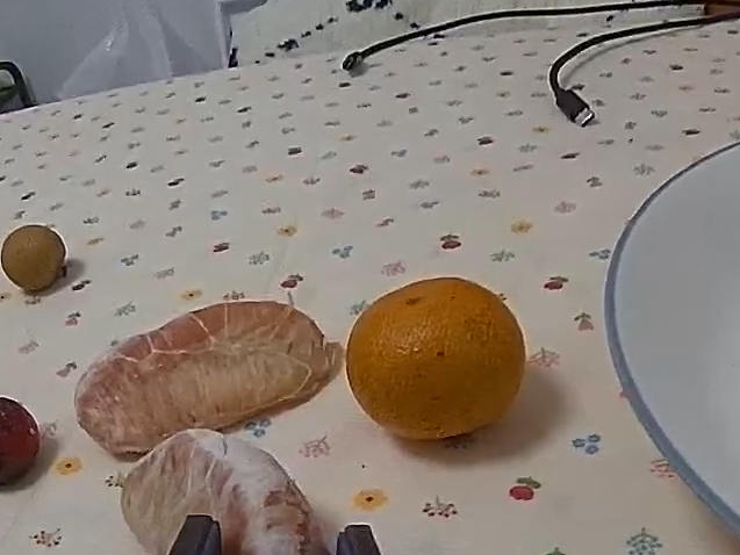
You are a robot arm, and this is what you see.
> Which way, left or right, should the view swing so the shot moves off the big orange near (437, 354) and onto the peeled pomelo segment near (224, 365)?
A) right B) left
B
> To move the big orange near (437, 354) onto the spot of the peeled pomelo segment by the shortest path, which way does it go in the image, right or left?
A) right B) left
B
